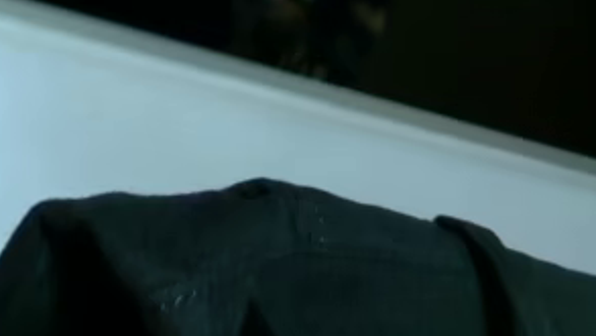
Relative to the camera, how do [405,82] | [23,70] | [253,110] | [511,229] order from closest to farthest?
1. [23,70]
2. [253,110]
3. [405,82]
4. [511,229]

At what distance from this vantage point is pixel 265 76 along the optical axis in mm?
732

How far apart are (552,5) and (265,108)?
1.317 feet

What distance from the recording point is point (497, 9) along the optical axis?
2.744ft

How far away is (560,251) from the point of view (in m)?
1.064

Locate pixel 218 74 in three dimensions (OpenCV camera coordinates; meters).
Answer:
(-0.086, -0.101, 0.701)

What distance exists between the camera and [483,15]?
2.733 ft

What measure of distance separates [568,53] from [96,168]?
62.9cm

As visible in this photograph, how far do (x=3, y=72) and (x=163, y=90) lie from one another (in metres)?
0.163

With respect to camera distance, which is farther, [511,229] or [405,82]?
[511,229]

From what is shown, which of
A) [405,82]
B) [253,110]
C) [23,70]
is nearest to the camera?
[23,70]

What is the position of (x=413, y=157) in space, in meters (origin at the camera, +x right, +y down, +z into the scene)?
(0.140, -0.015, 0.857)

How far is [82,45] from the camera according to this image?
0.621 m

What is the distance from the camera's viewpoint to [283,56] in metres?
0.759

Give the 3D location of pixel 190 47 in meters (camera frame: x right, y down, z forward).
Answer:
(-0.115, -0.127, 0.686)

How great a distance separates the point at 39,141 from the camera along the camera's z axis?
65.4 cm

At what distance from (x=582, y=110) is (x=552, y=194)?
0.405 ft

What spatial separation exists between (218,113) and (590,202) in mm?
602

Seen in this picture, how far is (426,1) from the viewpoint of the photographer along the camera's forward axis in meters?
0.793

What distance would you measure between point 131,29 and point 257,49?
0.149 meters

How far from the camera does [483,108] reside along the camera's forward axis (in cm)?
90.8

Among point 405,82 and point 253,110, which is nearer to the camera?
point 253,110

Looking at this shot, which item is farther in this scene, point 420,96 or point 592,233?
point 592,233
